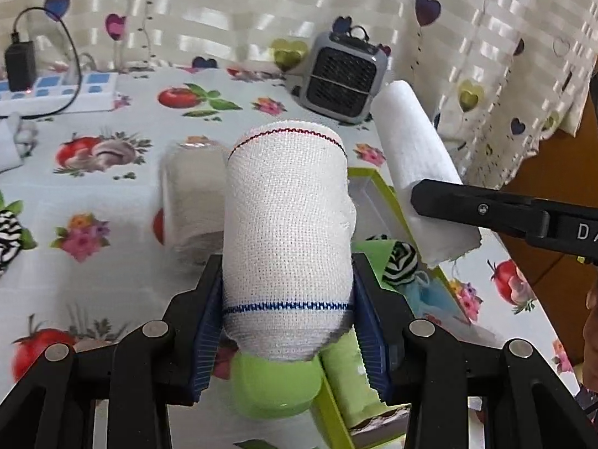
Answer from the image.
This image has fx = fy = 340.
is the white gauze roll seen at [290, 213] closer to the camera than the grey fan heater or farther? one word please

closer

is the white gauze roll less than 2 centimeters across

nope

To head to the white gauze roll, should the grey fan heater move down or up in the image?

down

